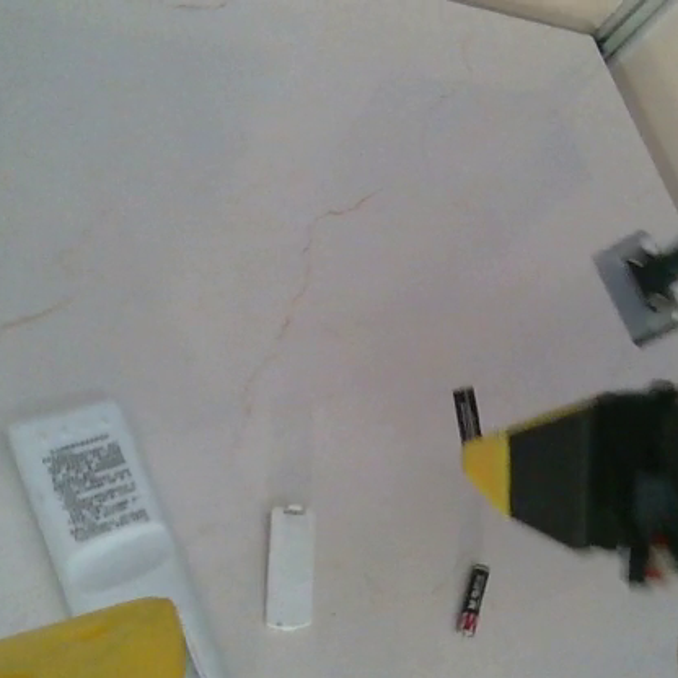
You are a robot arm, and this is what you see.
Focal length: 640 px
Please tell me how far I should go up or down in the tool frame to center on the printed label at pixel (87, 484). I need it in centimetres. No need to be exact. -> 9 cm down
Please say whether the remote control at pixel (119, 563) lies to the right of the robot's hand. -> no
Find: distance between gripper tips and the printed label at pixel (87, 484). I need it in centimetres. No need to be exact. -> 24 cm
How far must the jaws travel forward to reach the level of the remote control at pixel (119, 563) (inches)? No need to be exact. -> 6 in
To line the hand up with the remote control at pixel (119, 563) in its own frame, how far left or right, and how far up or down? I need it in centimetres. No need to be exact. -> 13 cm left; 12 cm down
